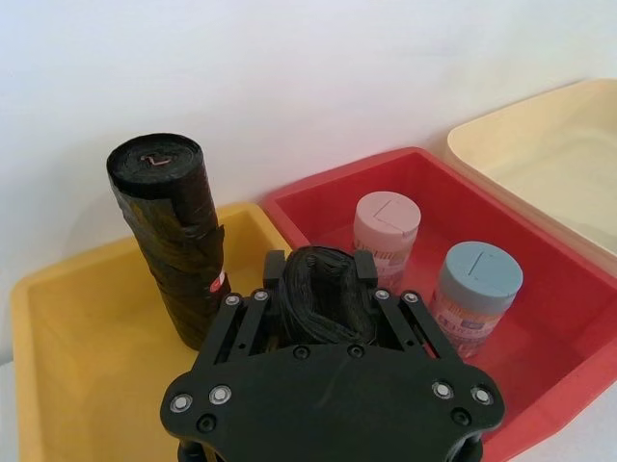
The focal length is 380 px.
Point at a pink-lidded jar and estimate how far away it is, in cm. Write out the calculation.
Location: (387, 221)
Opposite edges: (354, 229), (411, 247)
Size in pixels = √((411 - 354)² + (247 - 229)²) = 60 px
Actual size ≈ 4.7 cm
Distance = focal length × actual size / size in pixels = 380 × 4.7 / 60 = 29.8 cm
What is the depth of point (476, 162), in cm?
47.0
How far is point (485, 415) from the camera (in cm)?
9.2
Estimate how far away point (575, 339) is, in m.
0.301
